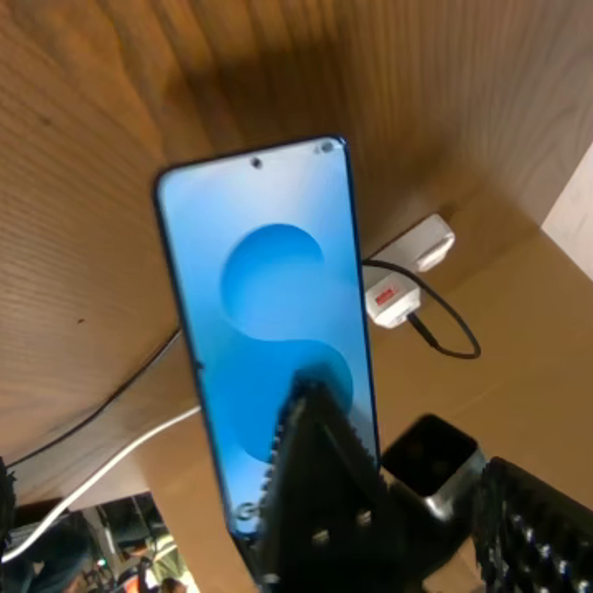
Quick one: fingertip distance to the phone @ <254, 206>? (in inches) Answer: 4.4
